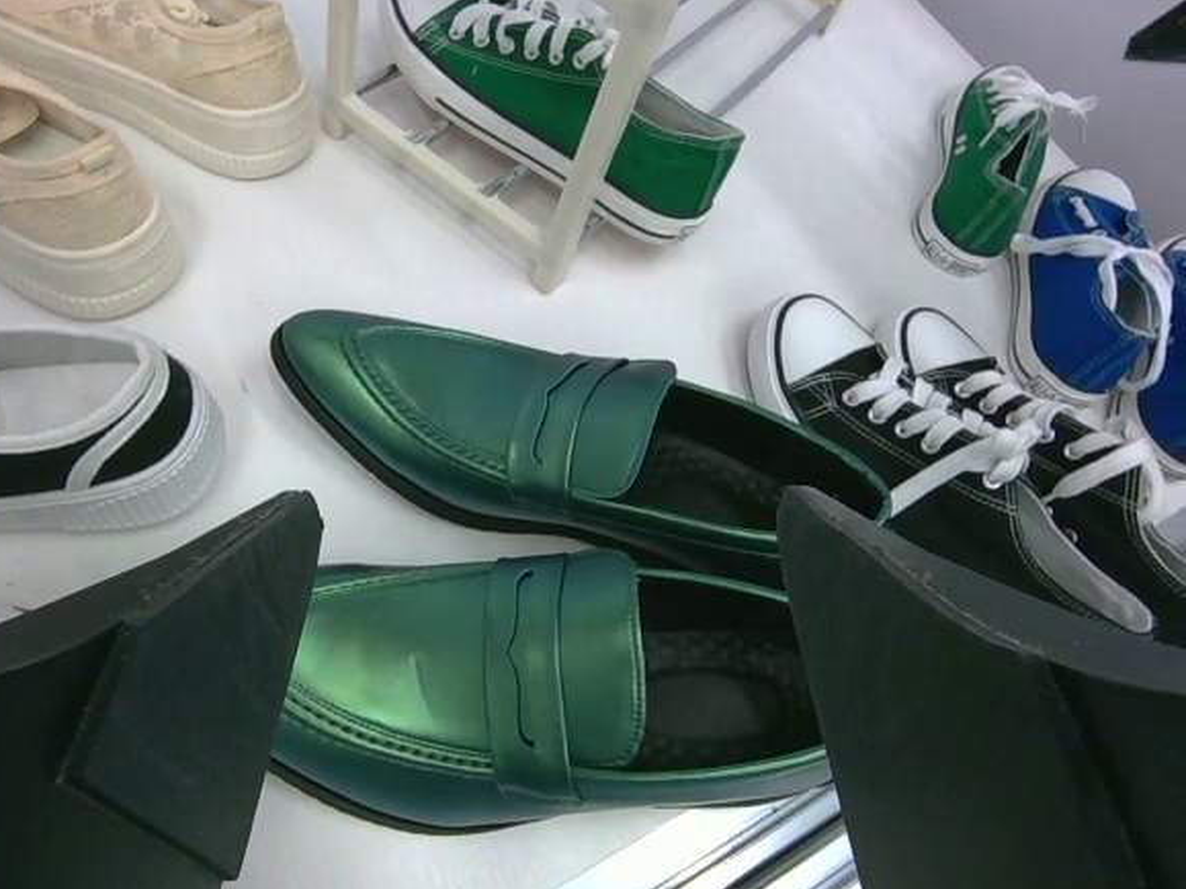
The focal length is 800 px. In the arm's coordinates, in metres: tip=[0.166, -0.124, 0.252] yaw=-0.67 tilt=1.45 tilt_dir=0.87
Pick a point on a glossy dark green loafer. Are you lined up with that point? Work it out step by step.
Glossy dark green loafer: pixel (474, 697)
Going straight down, the gripper lands at: (431, 719)
Offset right in the picture: about 0.015 m
Offset up in the picture: about 0.008 m
Picture right, in the arm's axes = (cos(yaw), sin(yaw)) = (cos(-0.67), sin(-0.67)) = (0.784, -0.621)
Picture up, in the arm's axes = (-sin(yaw), cos(yaw)) = (0.621, 0.784)
Move = offset right * picture right + offset up * picture up = 0.015 * (0.784, -0.621) + 0.008 * (0.621, 0.784) = (0.017, -0.003) m
Goal = tip + move = (0.166, -0.124) + (0.017, -0.003) = (0.183, -0.127) m
Length of the move = sqrt(0.017^2 + (-0.003)^2) = 0.017 m
Lined up (within 0.02 m)? 0.017 < 0.02, so yes
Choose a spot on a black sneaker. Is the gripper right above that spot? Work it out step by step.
Black sneaker: pixel (965, 502)
Going straight down, the gripper lands at: (431, 719)
Offset right in the picture: about 0.265 m
Offset up in the picture: about 0.121 m
Picture right, in the arm's axes = (cos(yaw), sin(yaw)) = (cos(-0.67), sin(-0.67)) = (0.784, -0.621)
Picture up, in the arm's axes = (-sin(yaw), cos(yaw)) = (0.621, 0.784)
Move = offset right * picture right + offset up * picture up = 0.265 * (0.784, -0.621) + 0.121 * (0.621, 0.784) = (0.283, -0.070) m
Goal = tip + move = (0.166, -0.124) + (0.283, -0.070) = (0.449, -0.194) m
Length of the move = sqrt(0.283^2 + (-0.070)^2) = 0.292 m
Lined up (within 0.02 m)? 0.292 >= 0.02, so no
